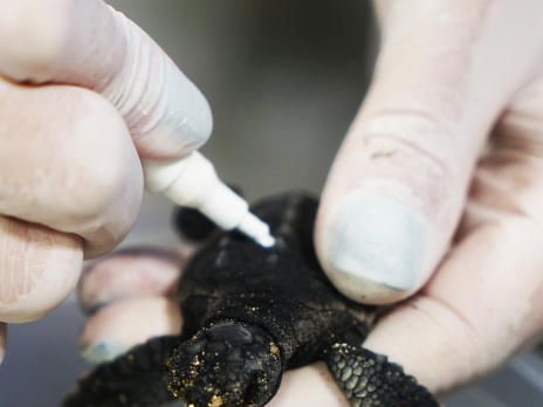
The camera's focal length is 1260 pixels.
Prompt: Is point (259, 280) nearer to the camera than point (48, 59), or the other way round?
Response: point (48, 59)

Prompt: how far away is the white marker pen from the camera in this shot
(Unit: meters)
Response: 0.179 meters

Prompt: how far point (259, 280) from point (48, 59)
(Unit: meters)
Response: 0.053 meters

